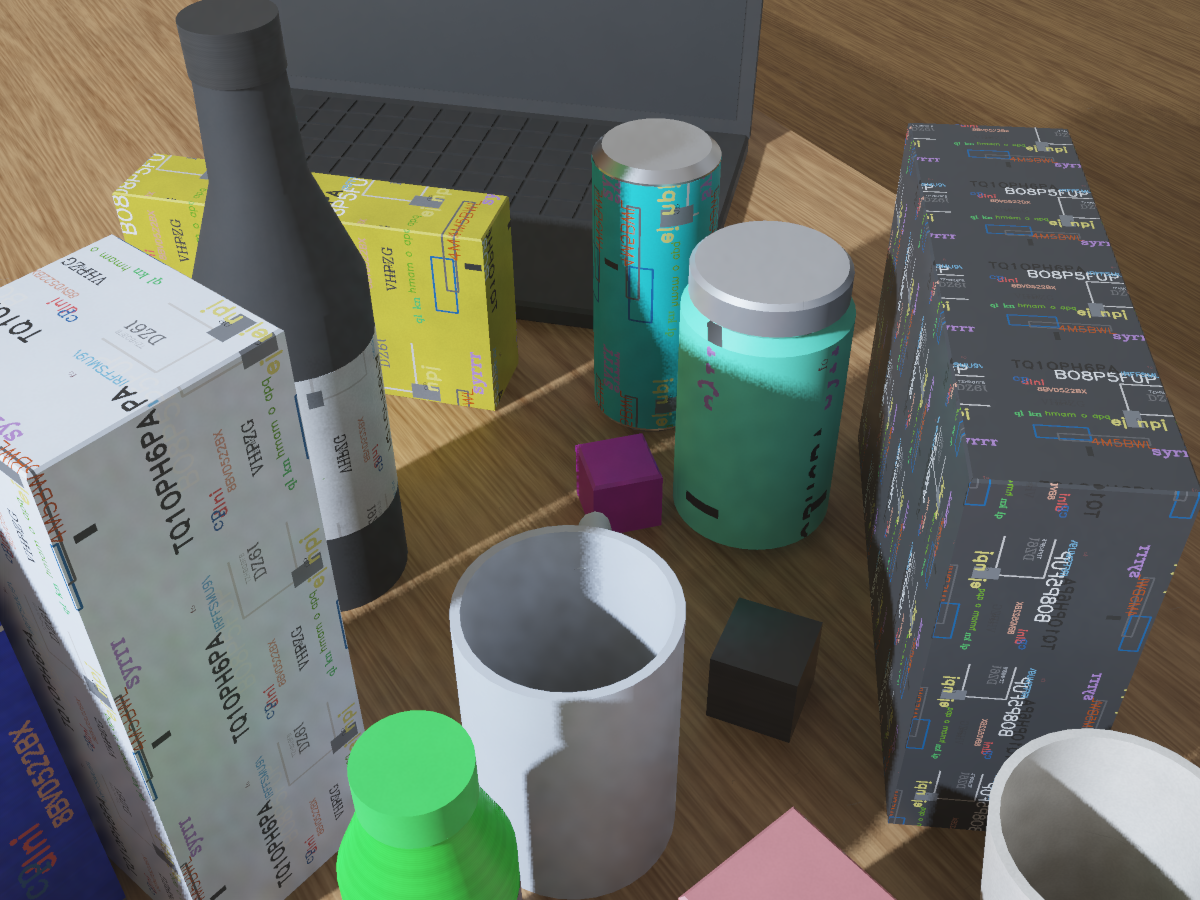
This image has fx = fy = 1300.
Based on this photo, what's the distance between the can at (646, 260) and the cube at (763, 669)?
17.9cm
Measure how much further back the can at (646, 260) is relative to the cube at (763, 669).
8.3cm
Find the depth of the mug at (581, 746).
36.8cm
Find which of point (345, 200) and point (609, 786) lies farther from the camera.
Point (345, 200)
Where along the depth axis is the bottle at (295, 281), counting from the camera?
42.3cm
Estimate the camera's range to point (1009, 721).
40.0cm
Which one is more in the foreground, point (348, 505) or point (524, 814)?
Point (524, 814)
